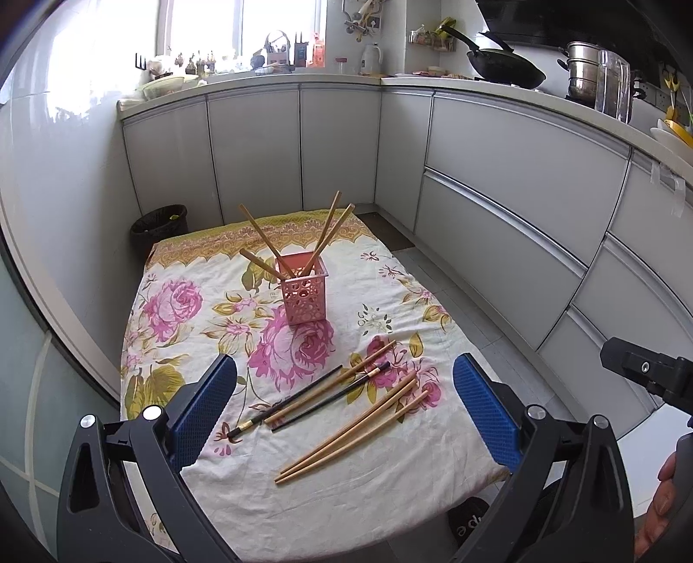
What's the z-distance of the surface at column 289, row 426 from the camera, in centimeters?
31.1 cm
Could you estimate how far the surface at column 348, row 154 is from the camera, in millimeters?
1216 mm
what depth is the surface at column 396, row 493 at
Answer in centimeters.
24.0 cm
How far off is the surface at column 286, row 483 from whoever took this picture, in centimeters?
24.8 cm
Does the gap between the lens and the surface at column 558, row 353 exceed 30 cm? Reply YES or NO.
YES
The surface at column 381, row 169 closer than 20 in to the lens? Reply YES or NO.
NO
